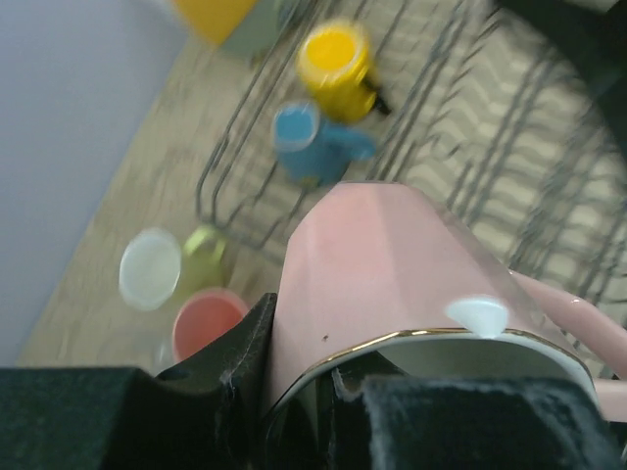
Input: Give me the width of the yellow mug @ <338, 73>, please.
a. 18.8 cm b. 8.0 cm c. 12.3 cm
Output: b. 8.0 cm
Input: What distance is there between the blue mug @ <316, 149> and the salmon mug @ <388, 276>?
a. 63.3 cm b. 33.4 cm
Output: b. 33.4 cm
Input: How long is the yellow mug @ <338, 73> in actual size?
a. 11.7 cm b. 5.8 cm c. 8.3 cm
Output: a. 11.7 cm
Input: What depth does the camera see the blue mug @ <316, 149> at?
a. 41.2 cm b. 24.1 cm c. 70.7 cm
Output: a. 41.2 cm
